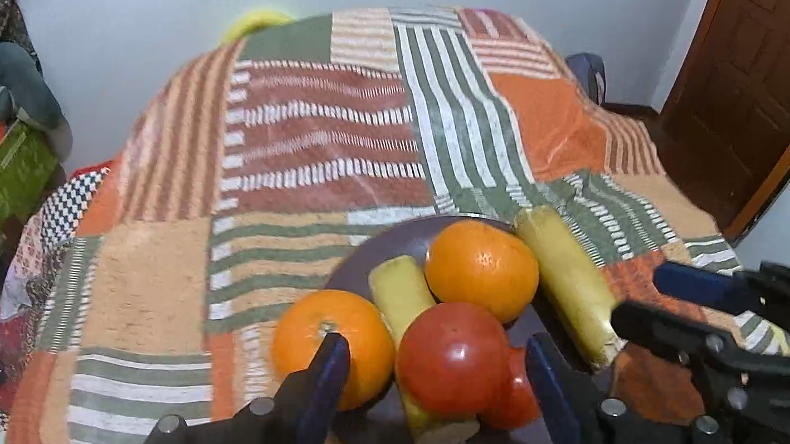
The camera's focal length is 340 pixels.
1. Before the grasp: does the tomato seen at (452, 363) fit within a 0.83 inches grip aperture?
No
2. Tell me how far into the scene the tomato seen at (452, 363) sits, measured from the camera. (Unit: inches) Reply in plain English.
It's 5.1 inches away.
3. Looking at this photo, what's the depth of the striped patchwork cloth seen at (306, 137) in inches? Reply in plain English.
It's roughly 11.2 inches from the lens.
